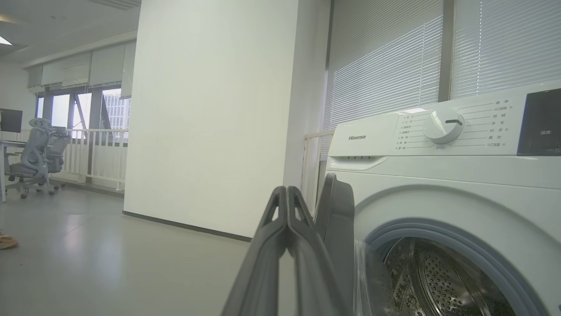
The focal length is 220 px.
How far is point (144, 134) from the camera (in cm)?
231.0
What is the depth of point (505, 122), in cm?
29.9
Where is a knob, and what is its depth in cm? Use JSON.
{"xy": [443, 126], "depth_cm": 37.7}
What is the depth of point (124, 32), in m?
3.17
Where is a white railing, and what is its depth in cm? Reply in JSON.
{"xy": [312, 167], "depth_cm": 205.7}
